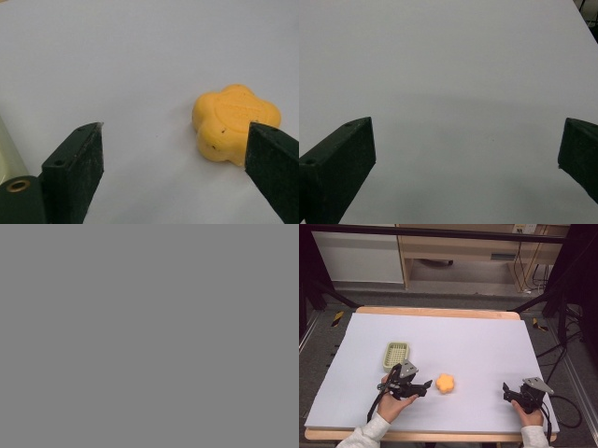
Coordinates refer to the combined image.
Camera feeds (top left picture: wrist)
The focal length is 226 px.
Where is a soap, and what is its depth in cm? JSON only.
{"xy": [234, 120], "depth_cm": 15.8}
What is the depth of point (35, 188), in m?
0.065
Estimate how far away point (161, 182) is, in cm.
16.7
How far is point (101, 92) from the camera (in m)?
0.219
